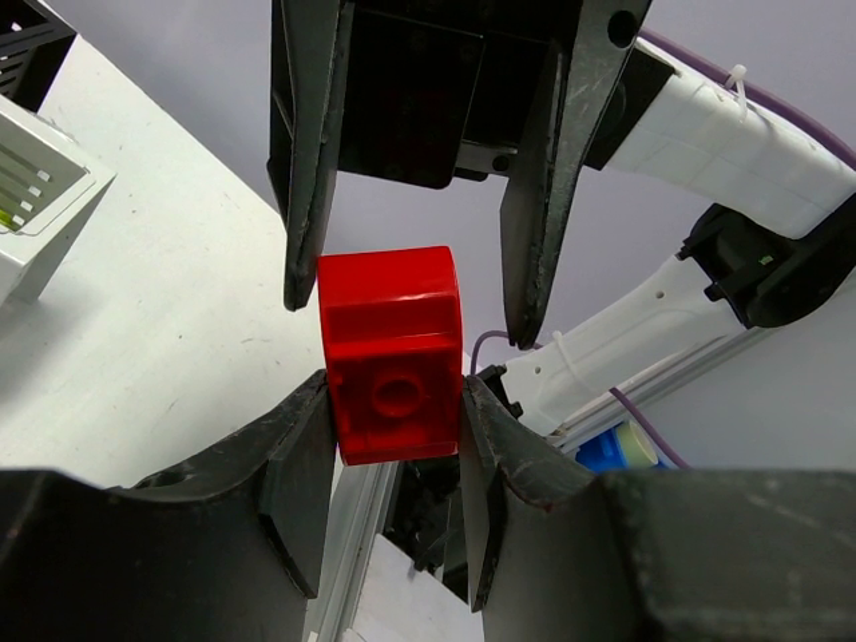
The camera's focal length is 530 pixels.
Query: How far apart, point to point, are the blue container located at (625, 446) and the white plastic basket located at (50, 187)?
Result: They're about 80.7 centimetres apart.
